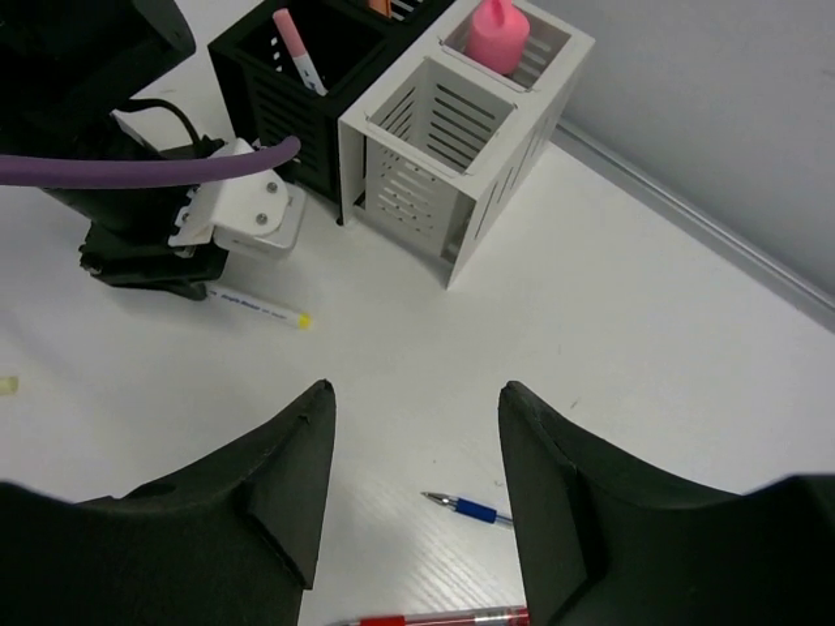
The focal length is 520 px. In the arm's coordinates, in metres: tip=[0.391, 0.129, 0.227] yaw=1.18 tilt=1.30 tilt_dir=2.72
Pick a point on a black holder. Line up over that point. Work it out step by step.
Black holder: at (255, 94)
Where the gripper would land: (387, 493)
Gap right in the image ~ -0.107 m
Gap up in the image ~ 0.266 m
Image right, in the arm's axes = (cos(yaw), sin(yaw)) = (cos(1.18), sin(1.18)) = (0.381, 0.925)
Image up, in the arm's axes = (-sin(yaw), cos(yaw)) = (-0.925, 0.381)
Move = gap right * image right + gap up * image up = -0.107 * (0.381, 0.925) + 0.266 * (-0.925, 0.381) = (-0.287, 0.002) m
Goal = tip + move = (0.391, 0.129) + (-0.287, 0.002) = (0.104, 0.131) m
Length of the move = sqrt((-0.287)**2 + 0.002**2) = 0.287 m
Lined up before the move (within 0.02 m)? 0.287 >= 0.02, so no
